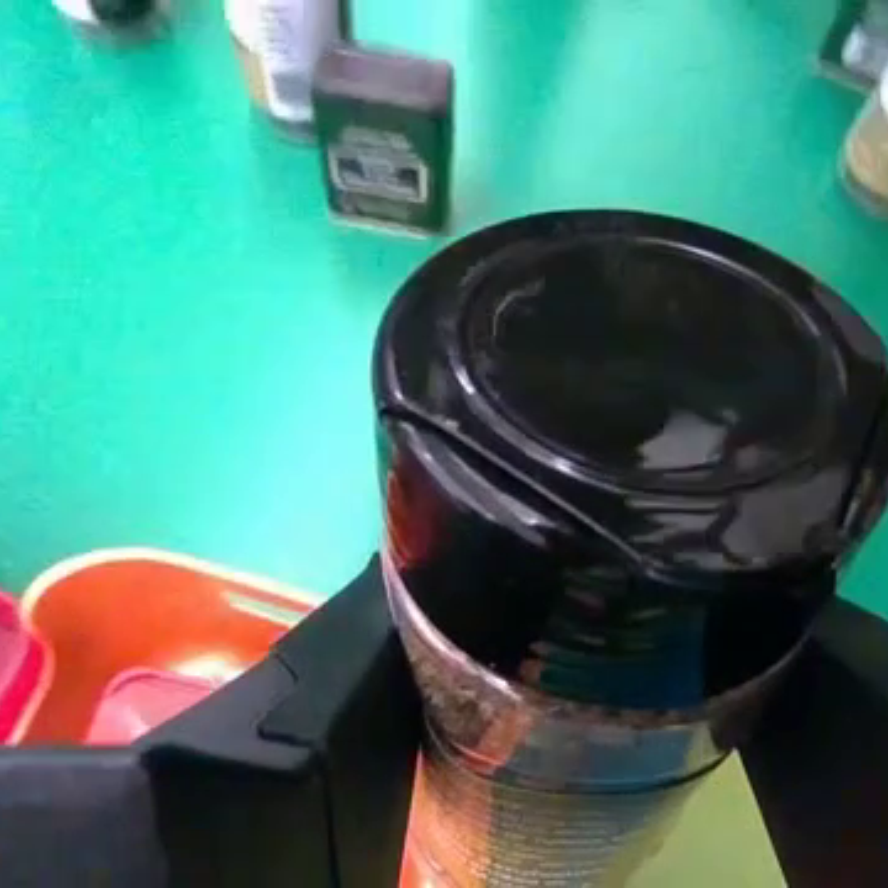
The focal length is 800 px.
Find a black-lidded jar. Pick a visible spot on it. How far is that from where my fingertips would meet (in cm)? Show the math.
Where the fingertips would meet: pixel (567, 591), depth ≈ 11.0 cm
Black-lidded jar: pixel (642, 403), depth ≈ 6.5 cm
Forward = object depth − fingertip depth = 6.5 − 11.0 = -4.5 cm
Right of the fingertips ≈ 0.2 cm
Down from the fingertips ≈ -2.3 cm
Total distance = √(forward² + right² + down²) = √((-4.5)² + 0.2² + (-2.3)²) = 5.1 cm
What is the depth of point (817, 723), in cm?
7.5
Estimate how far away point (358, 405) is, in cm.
36.1
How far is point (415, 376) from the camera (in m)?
0.065
